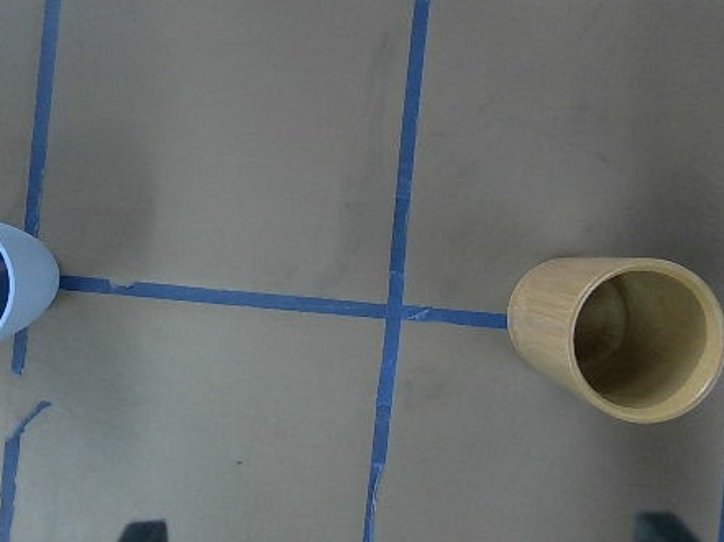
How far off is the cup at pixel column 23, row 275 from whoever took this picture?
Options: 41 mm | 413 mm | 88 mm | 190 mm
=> 413 mm
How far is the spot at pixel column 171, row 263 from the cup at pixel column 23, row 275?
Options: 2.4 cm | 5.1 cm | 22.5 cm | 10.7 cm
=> 10.7 cm
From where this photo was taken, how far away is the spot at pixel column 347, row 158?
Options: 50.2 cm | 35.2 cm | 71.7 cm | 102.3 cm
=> 50.2 cm
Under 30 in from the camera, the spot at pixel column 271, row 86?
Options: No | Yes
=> Yes
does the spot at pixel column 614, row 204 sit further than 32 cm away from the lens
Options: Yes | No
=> Yes
